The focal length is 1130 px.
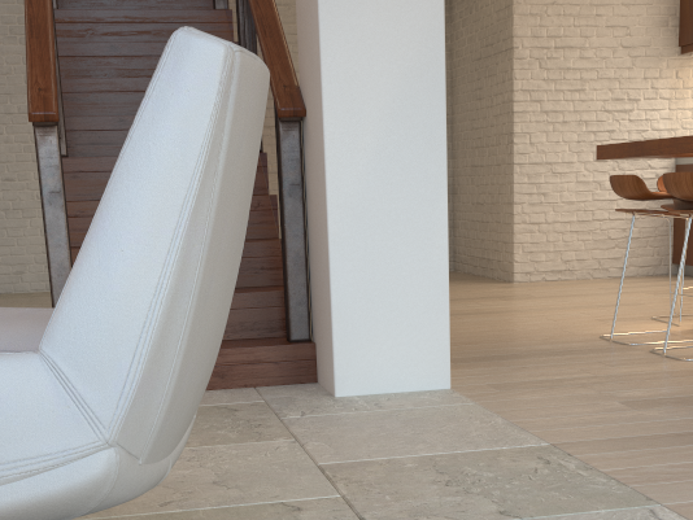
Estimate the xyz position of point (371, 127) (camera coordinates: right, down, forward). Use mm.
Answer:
(91, -452, 4150)

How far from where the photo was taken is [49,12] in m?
4.74

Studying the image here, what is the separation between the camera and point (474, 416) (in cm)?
371

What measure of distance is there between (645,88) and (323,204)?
5.44 metres

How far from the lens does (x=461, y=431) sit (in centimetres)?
349

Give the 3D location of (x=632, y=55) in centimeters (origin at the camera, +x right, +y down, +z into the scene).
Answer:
(216, -151, 892)

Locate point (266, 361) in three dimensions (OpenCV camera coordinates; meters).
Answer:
(-0.31, 0.40, 4.46)

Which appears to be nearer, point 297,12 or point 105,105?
point 297,12

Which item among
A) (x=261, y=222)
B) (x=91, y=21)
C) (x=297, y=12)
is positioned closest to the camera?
(x=297, y=12)

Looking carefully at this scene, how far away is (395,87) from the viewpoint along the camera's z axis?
4.16 meters

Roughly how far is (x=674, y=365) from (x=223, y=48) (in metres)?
3.27

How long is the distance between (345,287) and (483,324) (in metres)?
2.23

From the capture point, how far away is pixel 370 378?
4192 mm

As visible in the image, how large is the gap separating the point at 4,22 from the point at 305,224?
580 cm

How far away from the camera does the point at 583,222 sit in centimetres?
891

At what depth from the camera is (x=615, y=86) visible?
351 inches

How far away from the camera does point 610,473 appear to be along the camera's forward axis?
114 inches

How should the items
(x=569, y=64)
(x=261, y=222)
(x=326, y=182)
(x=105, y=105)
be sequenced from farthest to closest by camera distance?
1. (x=569, y=64)
2. (x=105, y=105)
3. (x=261, y=222)
4. (x=326, y=182)

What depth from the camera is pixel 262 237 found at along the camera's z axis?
17.0 ft

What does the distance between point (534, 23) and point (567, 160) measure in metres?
1.00

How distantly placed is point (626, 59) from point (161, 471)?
24.7 feet

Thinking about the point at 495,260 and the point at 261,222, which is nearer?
the point at 261,222

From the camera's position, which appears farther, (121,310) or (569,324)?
(569,324)
